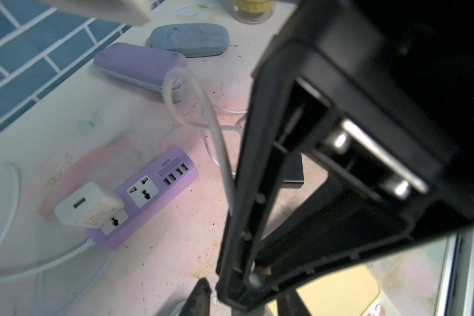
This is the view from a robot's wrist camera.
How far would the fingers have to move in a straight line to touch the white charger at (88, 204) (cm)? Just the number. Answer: 20.7
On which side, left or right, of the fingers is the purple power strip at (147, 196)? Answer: left
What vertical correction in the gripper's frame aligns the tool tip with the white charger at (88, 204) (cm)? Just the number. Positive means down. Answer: 4.6
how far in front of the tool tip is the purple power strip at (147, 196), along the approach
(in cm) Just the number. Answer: 16.8
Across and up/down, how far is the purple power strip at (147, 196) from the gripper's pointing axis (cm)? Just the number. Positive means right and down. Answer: (-13.1, 7.5)
